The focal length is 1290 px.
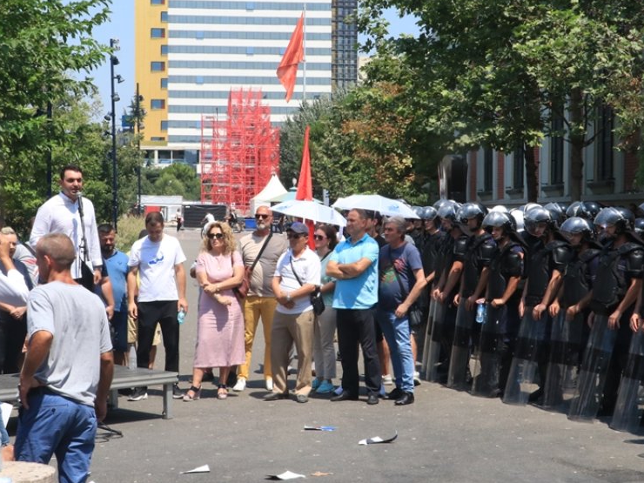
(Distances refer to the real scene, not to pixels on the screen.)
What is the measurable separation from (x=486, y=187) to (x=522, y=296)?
117 ft

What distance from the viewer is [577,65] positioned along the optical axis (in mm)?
21656

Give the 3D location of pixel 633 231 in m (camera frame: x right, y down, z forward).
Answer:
(2.86, -0.10, 11.73)

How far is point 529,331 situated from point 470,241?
193 centimetres

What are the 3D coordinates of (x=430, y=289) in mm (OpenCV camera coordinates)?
(1334, 589, 15813)

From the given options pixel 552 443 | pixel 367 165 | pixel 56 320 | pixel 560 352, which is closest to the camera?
pixel 56 320

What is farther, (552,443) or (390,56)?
(390,56)

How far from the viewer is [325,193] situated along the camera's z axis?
168ft

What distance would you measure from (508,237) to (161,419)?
159 inches

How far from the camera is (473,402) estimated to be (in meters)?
12.5

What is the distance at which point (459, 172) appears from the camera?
34.5 metres

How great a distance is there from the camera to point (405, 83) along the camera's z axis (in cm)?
2785

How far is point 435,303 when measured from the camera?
14565 mm

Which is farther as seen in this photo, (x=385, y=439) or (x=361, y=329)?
(x=361, y=329)

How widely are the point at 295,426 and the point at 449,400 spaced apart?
2250 mm

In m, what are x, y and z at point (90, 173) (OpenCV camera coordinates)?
(-8.34, -2.44, 46.50)

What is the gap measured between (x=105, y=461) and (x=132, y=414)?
249 cm

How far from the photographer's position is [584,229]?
1184 centimetres

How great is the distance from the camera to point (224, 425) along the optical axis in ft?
36.5

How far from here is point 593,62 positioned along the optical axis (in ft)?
70.4

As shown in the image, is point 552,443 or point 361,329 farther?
point 361,329

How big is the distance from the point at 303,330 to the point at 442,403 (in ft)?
5.07

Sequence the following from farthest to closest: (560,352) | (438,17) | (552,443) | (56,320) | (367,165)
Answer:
(367,165) → (438,17) → (560,352) → (552,443) → (56,320)
